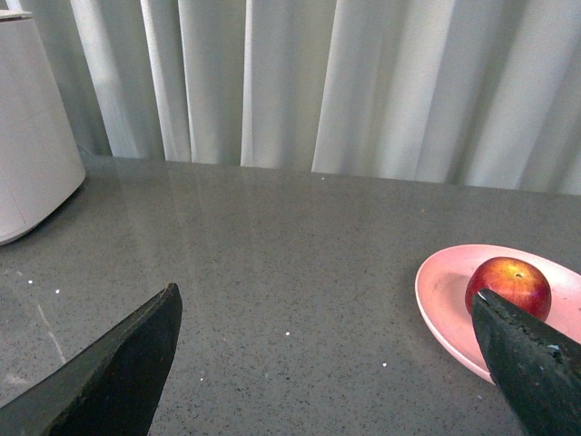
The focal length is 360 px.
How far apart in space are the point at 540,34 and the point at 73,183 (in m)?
0.807

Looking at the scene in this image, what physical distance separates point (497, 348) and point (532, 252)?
0.529 meters

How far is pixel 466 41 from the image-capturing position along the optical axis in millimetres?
579

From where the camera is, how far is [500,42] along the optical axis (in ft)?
1.934

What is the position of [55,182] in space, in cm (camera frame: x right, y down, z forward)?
(-37.9, -6.7, 58.2)

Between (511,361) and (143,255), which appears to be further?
(143,255)

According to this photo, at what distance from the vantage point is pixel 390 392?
1.104ft

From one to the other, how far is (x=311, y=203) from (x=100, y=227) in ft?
1.164

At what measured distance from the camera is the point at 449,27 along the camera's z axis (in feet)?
1.856

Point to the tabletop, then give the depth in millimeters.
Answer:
(272,254), 520 millimeters

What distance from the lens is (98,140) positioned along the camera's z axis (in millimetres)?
832

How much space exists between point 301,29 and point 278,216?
32.4cm

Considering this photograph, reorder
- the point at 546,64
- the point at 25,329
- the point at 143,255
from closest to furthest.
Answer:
the point at 25,329 → the point at 143,255 → the point at 546,64

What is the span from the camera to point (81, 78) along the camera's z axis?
0.753 m

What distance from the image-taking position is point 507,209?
24.82 inches

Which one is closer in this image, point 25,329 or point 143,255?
point 25,329

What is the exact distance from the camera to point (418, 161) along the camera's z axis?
2.318ft

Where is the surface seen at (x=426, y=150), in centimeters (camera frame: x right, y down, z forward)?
(26.2, -14.0, 69.4)
